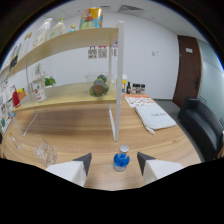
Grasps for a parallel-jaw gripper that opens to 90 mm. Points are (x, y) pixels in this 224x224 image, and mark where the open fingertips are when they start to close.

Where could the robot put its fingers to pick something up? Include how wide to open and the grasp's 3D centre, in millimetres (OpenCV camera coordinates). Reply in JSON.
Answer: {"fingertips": [[114, 154], [130, 158]], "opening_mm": 36, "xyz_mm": [23, 98, 176]}

